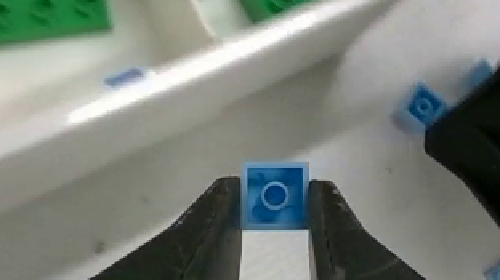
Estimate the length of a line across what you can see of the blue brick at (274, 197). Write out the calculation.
True size ≈ 1.5 cm
Edge pixels: (274, 162), (274, 229)
Size in pixels = 229 − 162 = 67 px
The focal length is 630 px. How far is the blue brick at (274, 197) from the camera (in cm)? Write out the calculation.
Distance from the camera = focal length × true size / size in pixels = 630 × 1.5 / 67 = 14.1 cm
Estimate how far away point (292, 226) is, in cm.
14.2
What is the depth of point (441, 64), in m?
0.294
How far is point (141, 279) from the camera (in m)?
0.087
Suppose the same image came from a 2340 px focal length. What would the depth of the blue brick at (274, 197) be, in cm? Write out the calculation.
Distance from the camera = focal length × true size / size in pixels = 2340 × 1.5 / 67 = 52.4 cm
